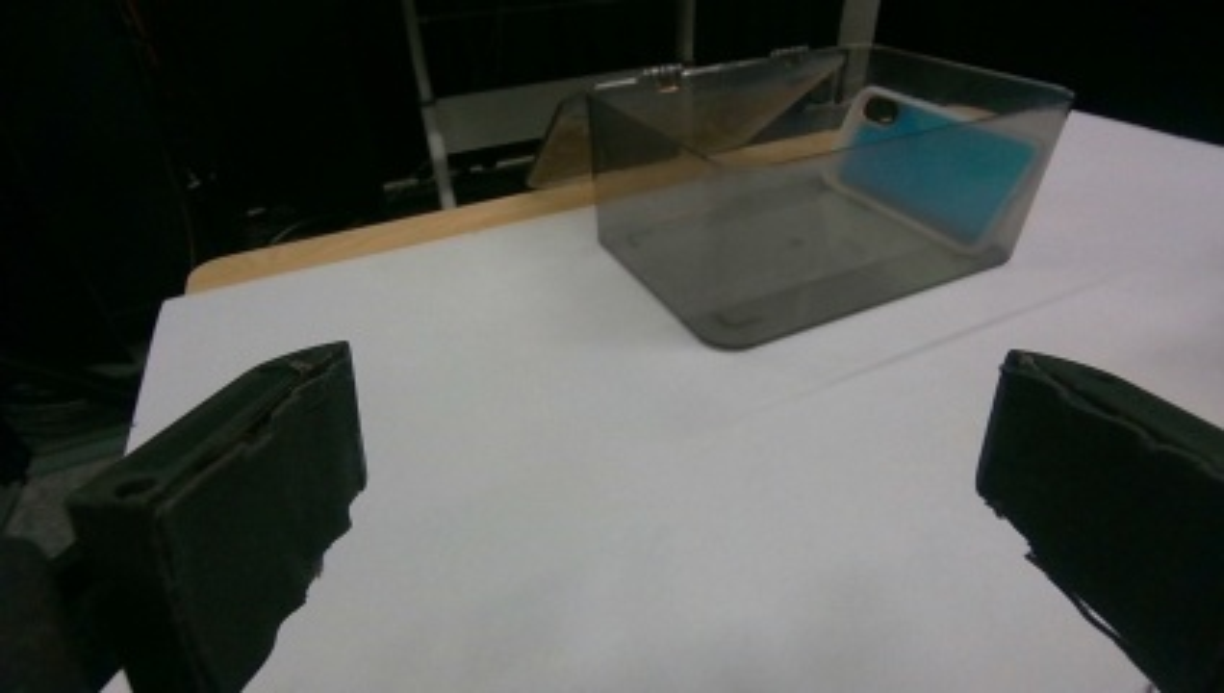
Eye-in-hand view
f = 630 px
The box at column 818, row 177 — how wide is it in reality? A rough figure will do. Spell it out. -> Two hundred fifty-seven millimetres
